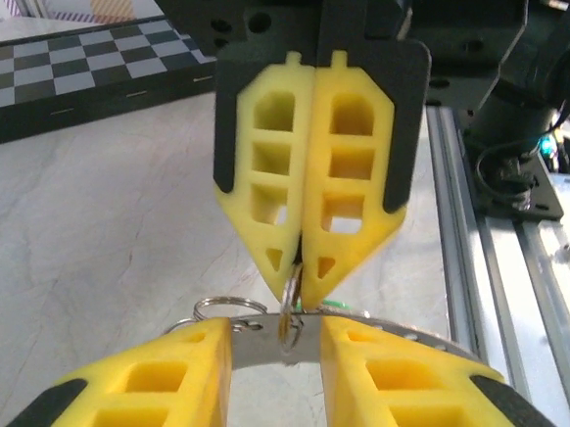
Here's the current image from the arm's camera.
Tell me the along-axis distance from the gripper's tips to the flat silver strip at (259, 344).

7 mm

What lateral offset separates the flat silver strip at (259, 344) from the gripper's fingertips?

4 mm left

